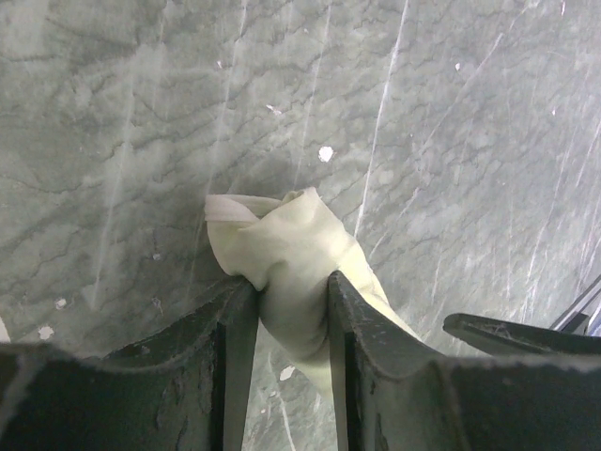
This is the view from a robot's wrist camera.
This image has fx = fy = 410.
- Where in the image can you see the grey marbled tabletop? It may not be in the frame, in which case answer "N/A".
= column 475, row 141
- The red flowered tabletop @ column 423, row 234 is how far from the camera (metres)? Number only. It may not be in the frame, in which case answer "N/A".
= N/A
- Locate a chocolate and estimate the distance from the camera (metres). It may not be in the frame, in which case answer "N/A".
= N/A
